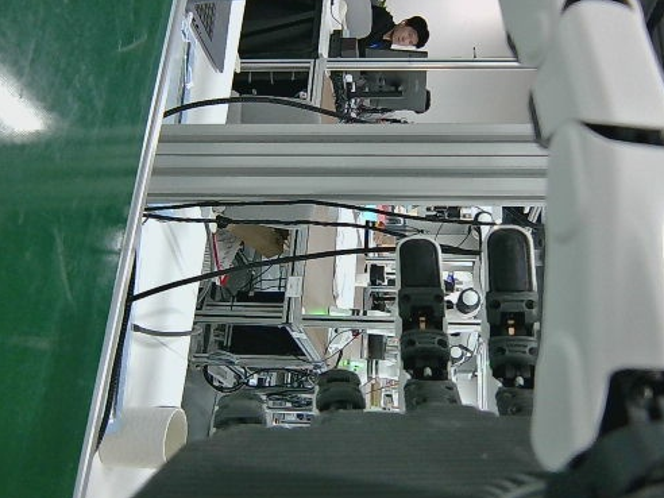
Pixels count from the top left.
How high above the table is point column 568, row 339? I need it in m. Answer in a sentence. It's 0.165 m up.
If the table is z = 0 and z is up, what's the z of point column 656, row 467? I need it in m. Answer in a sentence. It's 0.175 m up.
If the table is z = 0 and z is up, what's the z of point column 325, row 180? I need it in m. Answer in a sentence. It's 0.086 m up.
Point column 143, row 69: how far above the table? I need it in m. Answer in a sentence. Its height is 0.000 m.
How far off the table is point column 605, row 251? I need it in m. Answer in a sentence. Its height is 0.170 m.
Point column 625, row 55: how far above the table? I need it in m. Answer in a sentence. It's 0.175 m up.
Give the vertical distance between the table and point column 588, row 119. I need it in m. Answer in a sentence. Its height is 0.168 m.
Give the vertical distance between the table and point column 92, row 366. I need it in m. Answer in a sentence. Its height is 0.000 m.
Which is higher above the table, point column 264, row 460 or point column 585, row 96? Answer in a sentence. It's point column 585, row 96.
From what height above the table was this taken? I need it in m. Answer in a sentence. The camera is at 0.139 m.
